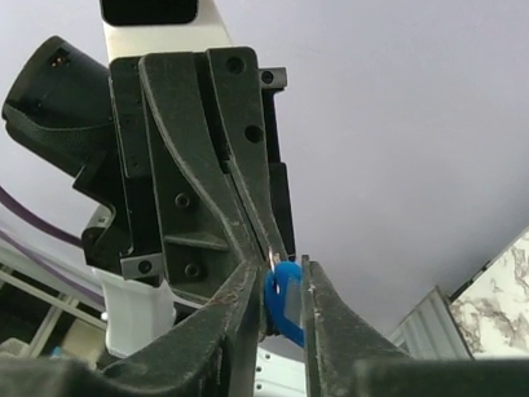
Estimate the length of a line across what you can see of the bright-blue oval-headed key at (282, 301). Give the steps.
True size ≈ 2.2 cm
Edge pixels: (281, 263), (284, 335)
Size in the image = √((284 - 281)² + (335 - 263)²) = 72 px
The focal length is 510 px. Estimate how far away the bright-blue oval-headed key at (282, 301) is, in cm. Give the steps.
Distance = focal length × true size / size in the image = 510 × 2.2 / 72 = 15.6 cm
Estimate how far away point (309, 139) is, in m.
0.708
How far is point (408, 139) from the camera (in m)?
0.714
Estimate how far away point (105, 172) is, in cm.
31.2
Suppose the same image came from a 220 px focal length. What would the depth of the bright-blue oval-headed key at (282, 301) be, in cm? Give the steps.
Distance = focal length × true size / size in the image = 220 × 2.2 / 72 = 6.7 cm
